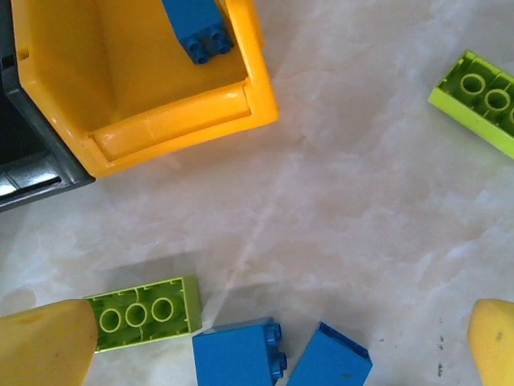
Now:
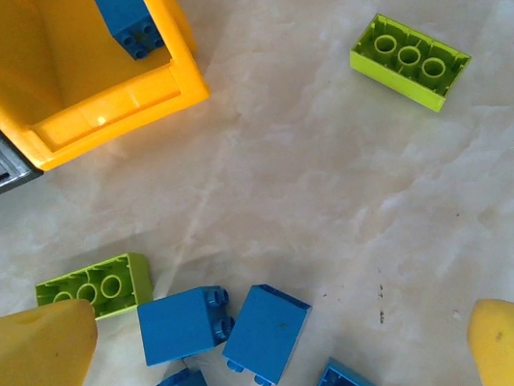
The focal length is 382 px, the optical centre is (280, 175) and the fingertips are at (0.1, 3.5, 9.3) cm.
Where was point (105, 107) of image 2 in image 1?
[170, 121]
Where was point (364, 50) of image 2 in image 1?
[449, 88]
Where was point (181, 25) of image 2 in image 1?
[261, 44]
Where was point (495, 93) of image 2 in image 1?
out of view
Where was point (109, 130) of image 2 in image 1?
[170, 144]
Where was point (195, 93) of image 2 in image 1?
[265, 114]
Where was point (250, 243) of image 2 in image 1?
[307, 276]
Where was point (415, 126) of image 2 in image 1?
[492, 172]
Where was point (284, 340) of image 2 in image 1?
out of view
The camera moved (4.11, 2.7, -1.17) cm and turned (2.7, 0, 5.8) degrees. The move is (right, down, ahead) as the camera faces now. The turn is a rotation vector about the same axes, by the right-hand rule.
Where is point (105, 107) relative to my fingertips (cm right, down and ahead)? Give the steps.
In image 1: (170, 121)
Lens distortion: small
With the camera's turn undone = (170, 121) rotated by (-2.7, 0, -5.8) degrees = (167, 151)
Shift in x = 167 - 105 = 62 px
Pixels from centre = 167 - 280 = -113 px
Depth = (focal length * move right - pixels from centre * move ahead) / shift = (382 * 4.11 - (-113) * (-1.17)) / 62 = (1570.02 - 132.21) / 62 = 1437.81 / 62 = 23.2 cm
Right of the camera = (x - centre x) * depth / focal length = (105 - 280) * 23.2 / 382 = -10.6 cm
Down from the camera = (y - centre y) * depth / focal length = (107 - 175) * 23.2 / 382 = -4.1 cm
Offset = (right, down, depth) - fingertips = (-10.6, -4.1, 23.2) - (0.1, 3.5, 9.3) = (-10.7, -7.6, 13.9) cm
Between the fingers? no
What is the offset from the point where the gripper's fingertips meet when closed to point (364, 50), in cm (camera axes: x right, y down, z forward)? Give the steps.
In image 1: (449, 88)
Lens distortion: small
With the camera's turn undone = (449, 88) rotated by (-2.7, 0, -5.8) degrees = (439, 90)
Shift in x = 439 - 364 = 75 px
Pixels from centre = 439 - 280 = 159 px
Depth = (focal length * move right - pixels from centre * move ahead) / shift = (382 * 4.11 - 159 * (-1.17)) / 75 = (1570.02 - (-186.03)) / 75 = 1756.05 / 75 = 23.4 cm
Right of the camera = (x - centre x) * depth / focal length = (364 - 280) * 23.4 / 382 = 5.1 cm
Down from the camera = (y - centre y) * depth / focal length = (50 - 175) * 23.4 / 382 = -7.7 cm
Offset = (right, down, depth) - fingertips = (5.1, -7.7, 23.4) - (0.1, 3.5, 9.3) = (5.0, -11.2, 14.1) cm
Between the fingers? no
